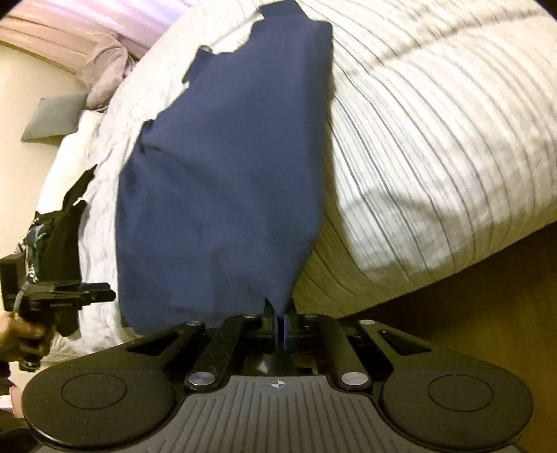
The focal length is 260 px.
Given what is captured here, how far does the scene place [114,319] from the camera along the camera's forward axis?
0.495 meters

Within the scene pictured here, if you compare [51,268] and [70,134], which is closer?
[51,268]

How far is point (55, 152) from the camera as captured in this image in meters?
1.111

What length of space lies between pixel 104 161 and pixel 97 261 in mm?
457

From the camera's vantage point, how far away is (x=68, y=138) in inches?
44.57

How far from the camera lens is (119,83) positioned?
4.218 feet

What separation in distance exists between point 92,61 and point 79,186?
4.332 ft

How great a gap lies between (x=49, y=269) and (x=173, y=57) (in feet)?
3.086

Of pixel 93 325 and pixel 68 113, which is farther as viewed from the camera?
pixel 68 113

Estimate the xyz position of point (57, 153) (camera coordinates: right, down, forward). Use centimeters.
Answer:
(-129.0, -50.2, 110.9)

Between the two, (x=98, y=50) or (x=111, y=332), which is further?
(x=98, y=50)

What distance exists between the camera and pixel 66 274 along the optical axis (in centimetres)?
64.1

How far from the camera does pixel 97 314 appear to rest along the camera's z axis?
532mm

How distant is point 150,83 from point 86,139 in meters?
0.650

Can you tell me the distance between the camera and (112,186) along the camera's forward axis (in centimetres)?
71.8

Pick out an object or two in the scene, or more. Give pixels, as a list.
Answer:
- navy garment [226,174]
- bedcover [434,139]
- grey pillow [52,118]

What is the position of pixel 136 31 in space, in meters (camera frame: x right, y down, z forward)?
(-1.017, -1.515, 1.277)

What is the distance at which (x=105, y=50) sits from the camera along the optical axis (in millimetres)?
1227
